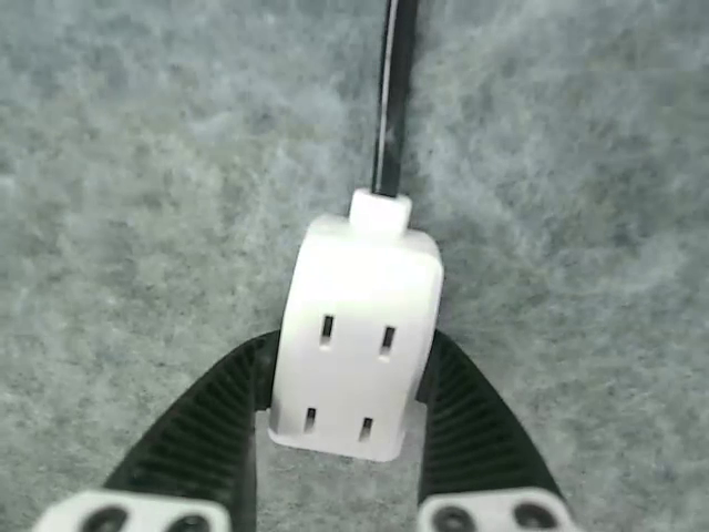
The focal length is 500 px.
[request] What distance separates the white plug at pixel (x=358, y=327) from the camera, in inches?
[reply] roughly 3.9 inches
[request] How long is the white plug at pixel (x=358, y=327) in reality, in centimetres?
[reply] roughly 5.8 centimetres
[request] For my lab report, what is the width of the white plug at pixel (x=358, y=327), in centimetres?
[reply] roughly 3.0 centimetres
